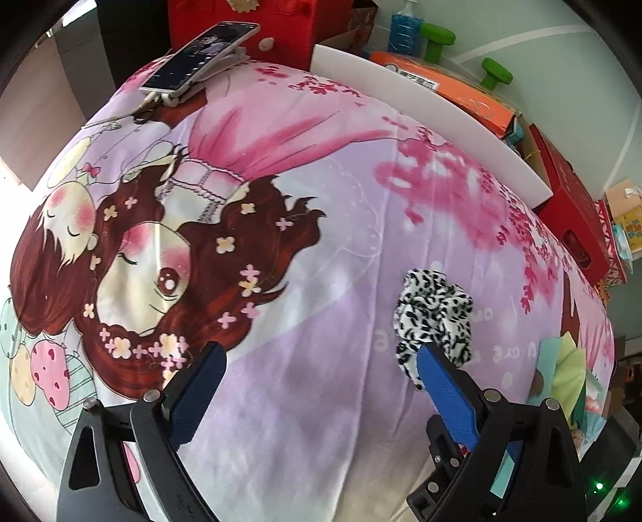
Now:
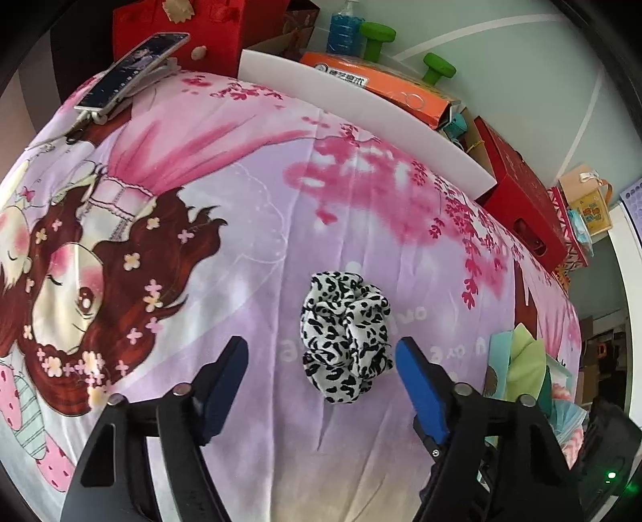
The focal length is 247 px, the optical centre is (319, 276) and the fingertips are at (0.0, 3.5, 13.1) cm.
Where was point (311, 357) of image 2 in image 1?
[404, 347]
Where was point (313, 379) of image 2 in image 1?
[405, 367]
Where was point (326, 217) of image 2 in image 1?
[414, 217]
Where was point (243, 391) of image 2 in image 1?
[337, 378]
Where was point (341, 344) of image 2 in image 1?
[436, 336]
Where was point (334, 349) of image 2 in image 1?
[430, 340]
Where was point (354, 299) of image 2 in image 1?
[445, 296]
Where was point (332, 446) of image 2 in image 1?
[406, 433]
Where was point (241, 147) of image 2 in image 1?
[331, 142]
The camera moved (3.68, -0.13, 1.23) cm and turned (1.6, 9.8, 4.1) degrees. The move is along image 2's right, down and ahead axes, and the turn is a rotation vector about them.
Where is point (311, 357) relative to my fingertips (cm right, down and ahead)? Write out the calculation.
In image 1: (404, 347)
Lens distortion: too large to triangulate
Depth by eye ≈ 14.1 cm
Right of the camera ≈ -0.5 cm
Down from the camera ≈ 4.8 cm
Offset = (right, down, depth) - fingertips = (-0.5, 4.8, 14.1) - (0.0, 3.5, 13.1) = (-0.5, 1.3, 1.0) cm
Would closing now pinch that exact spot? maybe
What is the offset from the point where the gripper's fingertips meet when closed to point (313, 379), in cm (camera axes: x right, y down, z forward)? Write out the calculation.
In image 1: (405, 367)
Lens distortion: too large to triangulate
Depth by eye ≈ 13.4 cm
Right of the camera ≈ -0.3 cm
Down from the camera ≈ 6.0 cm
Offset = (right, down, depth) - fingertips = (-0.3, 6.0, 13.4) - (0.0, 3.5, 13.1) = (-0.3, 2.5, 0.3) cm
Would closing now pinch that exact spot? no
